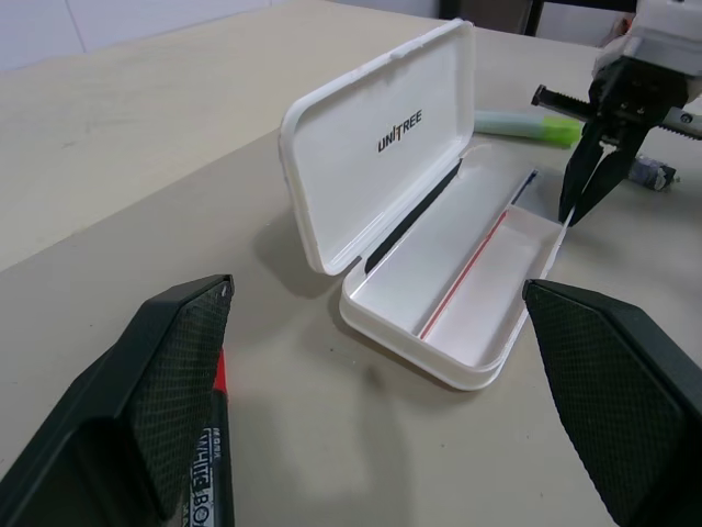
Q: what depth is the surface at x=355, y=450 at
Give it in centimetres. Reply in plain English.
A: From where the picture was taken, the surface at x=355, y=450 is about 17.2 cm away.
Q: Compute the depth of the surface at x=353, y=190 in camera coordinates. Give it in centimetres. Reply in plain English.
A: Looking through the camera, the surface at x=353, y=190 is about 22.0 cm away.
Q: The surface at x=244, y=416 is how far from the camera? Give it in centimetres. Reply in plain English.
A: The surface at x=244, y=416 has a depth from the camera of 18.3 cm.
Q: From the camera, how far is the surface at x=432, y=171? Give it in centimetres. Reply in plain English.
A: The surface at x=432, y=171 has a depth from the camera of 28.3 cm.
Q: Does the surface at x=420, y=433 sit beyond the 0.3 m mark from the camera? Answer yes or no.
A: no
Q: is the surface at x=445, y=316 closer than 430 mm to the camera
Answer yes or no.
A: yes
